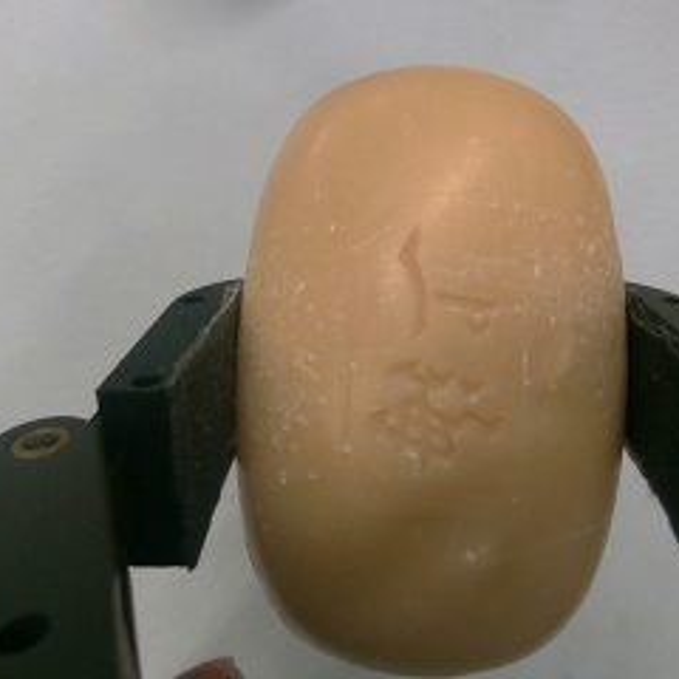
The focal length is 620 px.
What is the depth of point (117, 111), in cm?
18.7
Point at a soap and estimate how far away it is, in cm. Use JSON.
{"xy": [431, 335], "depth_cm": 7.6}
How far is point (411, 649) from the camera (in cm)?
7.9
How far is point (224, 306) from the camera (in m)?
0.091
